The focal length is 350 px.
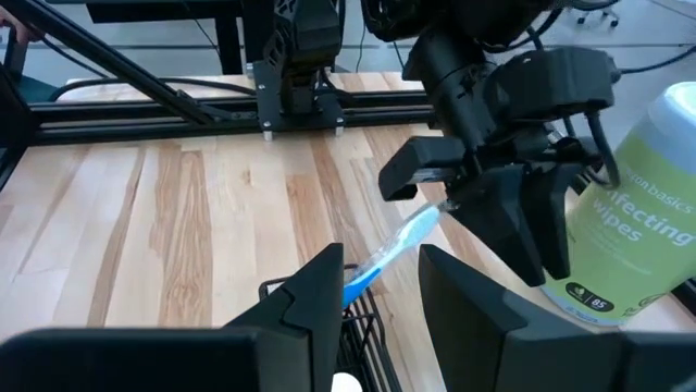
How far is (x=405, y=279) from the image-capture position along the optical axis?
373mm

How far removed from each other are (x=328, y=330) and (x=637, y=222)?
306 millimetres

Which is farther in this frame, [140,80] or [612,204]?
[140,80]

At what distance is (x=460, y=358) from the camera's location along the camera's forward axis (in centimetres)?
7.4

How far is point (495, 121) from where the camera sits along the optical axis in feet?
0.751

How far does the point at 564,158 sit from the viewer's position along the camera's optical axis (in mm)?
261

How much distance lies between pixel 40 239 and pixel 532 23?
0.486 metres

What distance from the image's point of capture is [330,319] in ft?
0.254

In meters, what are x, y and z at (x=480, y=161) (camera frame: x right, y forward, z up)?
(0.084, 0.223, 0.023)

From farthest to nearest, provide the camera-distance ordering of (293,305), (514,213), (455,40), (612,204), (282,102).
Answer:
(282,102) → (612,204) → (455,40) → (514,213) → (293,305)

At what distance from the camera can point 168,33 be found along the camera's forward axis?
100.22 inches

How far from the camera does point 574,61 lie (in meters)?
0.196

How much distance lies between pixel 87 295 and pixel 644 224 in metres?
0.482

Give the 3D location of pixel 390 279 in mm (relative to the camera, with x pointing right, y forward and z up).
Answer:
(46, 371, -86)

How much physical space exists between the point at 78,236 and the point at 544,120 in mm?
445

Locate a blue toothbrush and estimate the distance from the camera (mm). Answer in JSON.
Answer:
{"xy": [397, 248], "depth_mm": 217}

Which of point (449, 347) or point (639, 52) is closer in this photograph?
point (449, 347)

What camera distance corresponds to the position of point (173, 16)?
2.478 feet
